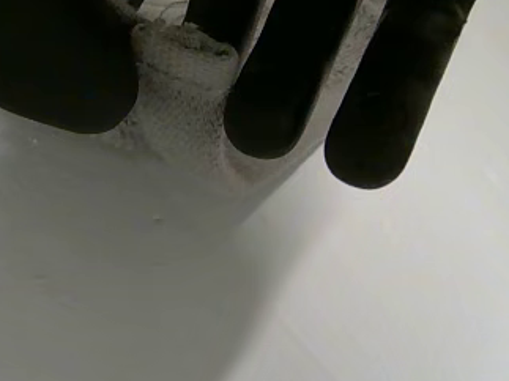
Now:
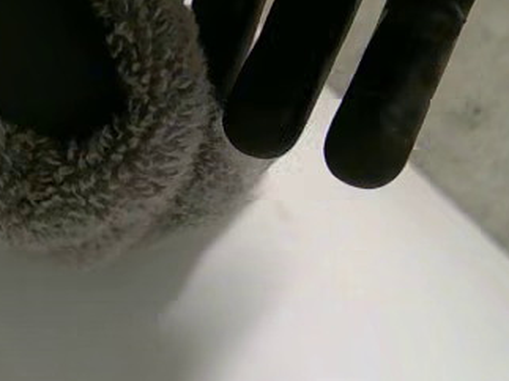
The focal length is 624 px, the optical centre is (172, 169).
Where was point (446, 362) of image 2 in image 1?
hidden
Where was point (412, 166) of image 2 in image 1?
out of view
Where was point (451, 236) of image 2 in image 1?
out of view
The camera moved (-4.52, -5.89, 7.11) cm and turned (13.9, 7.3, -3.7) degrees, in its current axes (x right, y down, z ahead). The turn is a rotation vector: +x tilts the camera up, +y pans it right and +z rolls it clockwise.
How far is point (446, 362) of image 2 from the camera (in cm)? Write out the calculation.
In image 1: hidden, so can't triangulate
Depth by eye ≈ 29.2 cm
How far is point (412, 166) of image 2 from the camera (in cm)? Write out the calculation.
In image 1: out of view, so can't triangulate
Depth by eye ≈ 59.5 cm
